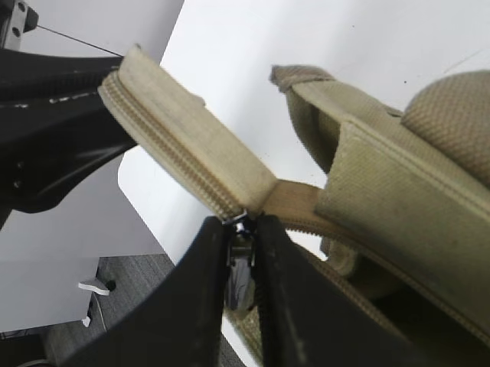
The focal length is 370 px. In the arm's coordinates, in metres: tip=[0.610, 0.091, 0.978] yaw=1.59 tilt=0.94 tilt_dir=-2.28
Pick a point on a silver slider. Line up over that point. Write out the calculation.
Silver slider: pixel (241, 256)
Going straight down, the gripper lands at: (463, 233)
Offset right in the image ≈ 0.011 m, ignoring height (the point only appears left of the landing spot because of the viewpoint)
Offset up in the image ≈ -0.001 m
Image right, in the arm's axes = (cos(yaw), sin(yaw)) = (cos(1.59), sin(1.59)) = (-0.019, 1.000)
Image up, in the arm's axes = (-sin(yaw), cos(yaw)) = (-1.000, -0.019)
Move = offset right · image right + offset up · image up = 0.011 · (-0.019, 1.000) + (-0.001) · (-1.000, -0.019) = (0.001, 0.011) m
New position = tip + move = (0.610, 0.091) + (0.001, 0.011) = (0.611, 0.102) m
Distance to move = √(0.001² + 0.011²) = 0.011 m
Lined up already (within 0.02 m)? 0.011 < 0.02, so yes
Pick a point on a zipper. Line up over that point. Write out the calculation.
Zipper: pixel (184, 157)
Going straight down, the gripper lands at: (463, 233)
Offset right in the image ≈ -0.002 m
Offset up in the image ≈ 0.027 m
Image right, in the arm's axes = (cos(yaw), sin(yaw)) = (cos(1.59), sin(1.59)) = (-0.019, 1.000)
Image up, in the arm's axes = (-sin(yaw), cos(yaw)) = (-1.000, -0.019)
Move = offset right · image right + offset up · image up = -0.002 · (-0.019, 1.000) + 0.027 · (-1.000, -0.019) = (-0.027, -0.003) m
New position = tip + move = (0.610, 0.091) + (-0.027, -0.003) = (0.583, 0.088) m
Distance to move = √((-0.027)² + (-0.003)²) = 0.027 m
Lined up already (within 0.02 m)? 0.027 ≥ 0.02, so no
